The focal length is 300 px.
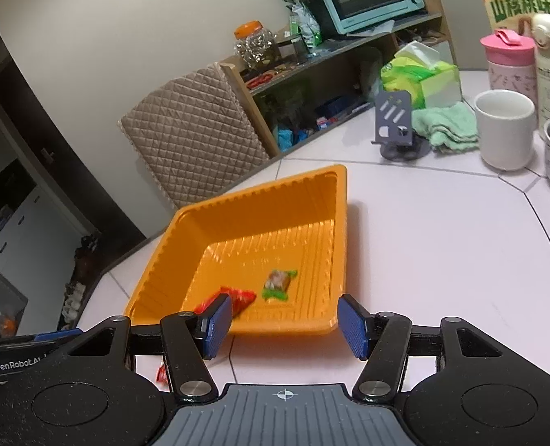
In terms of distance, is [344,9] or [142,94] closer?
[344,9]

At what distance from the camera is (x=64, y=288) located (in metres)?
2.150

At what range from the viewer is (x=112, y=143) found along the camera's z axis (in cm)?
120.9

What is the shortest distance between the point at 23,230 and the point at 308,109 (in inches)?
96.13

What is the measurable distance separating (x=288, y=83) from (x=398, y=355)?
1.395 meters

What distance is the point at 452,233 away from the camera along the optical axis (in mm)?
300

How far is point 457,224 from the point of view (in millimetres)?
304

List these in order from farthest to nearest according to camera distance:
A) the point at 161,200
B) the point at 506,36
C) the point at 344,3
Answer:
1. the point at 161,200
2. the point at 344,3
3. the point at 506,36

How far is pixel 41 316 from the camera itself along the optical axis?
173.6cm

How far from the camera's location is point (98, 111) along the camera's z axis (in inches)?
43.83

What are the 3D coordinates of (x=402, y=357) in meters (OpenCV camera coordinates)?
(0.032, 0.034, 0.067)

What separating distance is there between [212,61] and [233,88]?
287 millimetres

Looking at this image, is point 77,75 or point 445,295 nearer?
point 445,295

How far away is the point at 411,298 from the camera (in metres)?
0.273

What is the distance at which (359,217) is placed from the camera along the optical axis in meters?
0.386

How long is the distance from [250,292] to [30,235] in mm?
2654

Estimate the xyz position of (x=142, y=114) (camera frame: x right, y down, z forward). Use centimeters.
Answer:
(-49.0, -39.8, 99.9)

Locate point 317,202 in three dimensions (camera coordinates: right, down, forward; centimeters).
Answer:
(5.5, -2.7, 39.2)

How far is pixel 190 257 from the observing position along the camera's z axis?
0.453 metres

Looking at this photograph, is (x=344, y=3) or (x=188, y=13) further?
(x=188, y=13)

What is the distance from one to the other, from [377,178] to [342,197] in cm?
13.4

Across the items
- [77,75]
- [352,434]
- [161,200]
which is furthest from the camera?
[161,200]

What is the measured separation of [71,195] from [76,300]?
47.95 inches
